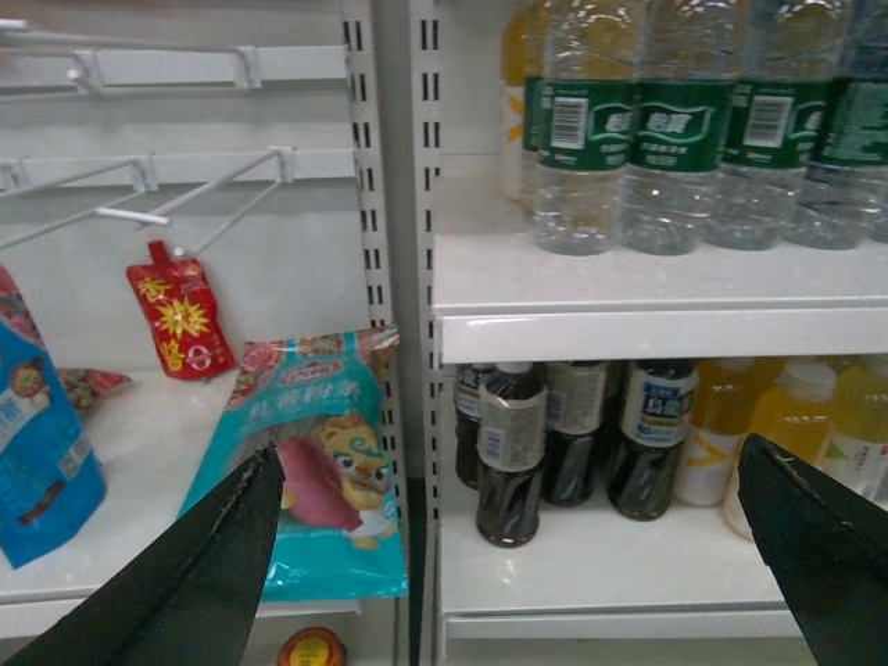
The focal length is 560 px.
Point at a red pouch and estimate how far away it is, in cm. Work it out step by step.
Location: (182, 312)
Endpoints: (154, 242), (206, 379)
Size in pixels = sqrt((206 - 154)^2 + (379 - 242)^2) = 147 px
Real size ≈ 17.9 cm
Depth = focal length * real size / size in pixels = 560 * 17.9 / 147 = 68.2 cm
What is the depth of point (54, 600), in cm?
45.2
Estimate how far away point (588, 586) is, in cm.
51.4
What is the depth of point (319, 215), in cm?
66.1
